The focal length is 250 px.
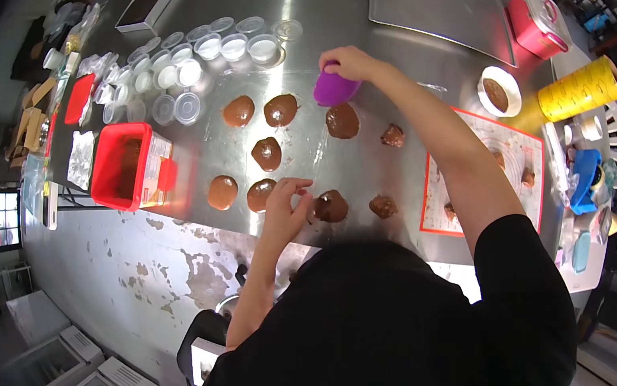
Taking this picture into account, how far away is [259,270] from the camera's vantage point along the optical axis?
35.7 centimetres

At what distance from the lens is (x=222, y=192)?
20.35 inches

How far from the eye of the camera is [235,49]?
495 mm

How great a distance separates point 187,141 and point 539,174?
0.960 m

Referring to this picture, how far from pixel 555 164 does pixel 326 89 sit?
0.712 metres

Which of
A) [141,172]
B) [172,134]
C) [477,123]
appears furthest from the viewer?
[172,134]

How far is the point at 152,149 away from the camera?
456 mm

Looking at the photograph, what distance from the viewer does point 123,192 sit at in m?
0.492

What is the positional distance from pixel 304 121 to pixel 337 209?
20.1 cm

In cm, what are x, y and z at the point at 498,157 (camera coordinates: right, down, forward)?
(44.5, -9.1, 44.8)

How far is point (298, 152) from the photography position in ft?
1.687

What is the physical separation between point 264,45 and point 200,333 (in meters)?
0.920

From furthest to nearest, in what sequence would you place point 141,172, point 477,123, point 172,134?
point 172,134, point 477,123, point 141,172

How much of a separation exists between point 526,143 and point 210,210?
841 millimetres

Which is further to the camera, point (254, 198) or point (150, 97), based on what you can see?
point (150, 97)

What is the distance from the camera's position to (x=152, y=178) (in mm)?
474

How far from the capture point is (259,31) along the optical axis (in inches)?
21.07

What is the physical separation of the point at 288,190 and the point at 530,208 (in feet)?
2.078

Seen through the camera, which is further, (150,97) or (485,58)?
(150,97)

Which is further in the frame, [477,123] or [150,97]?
[150,97]

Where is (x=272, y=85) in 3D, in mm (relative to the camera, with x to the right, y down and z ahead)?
(-87, -252, 532)

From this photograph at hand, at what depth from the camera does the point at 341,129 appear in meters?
0.507

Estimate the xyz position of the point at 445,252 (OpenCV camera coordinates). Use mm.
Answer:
(313, 135, 487)
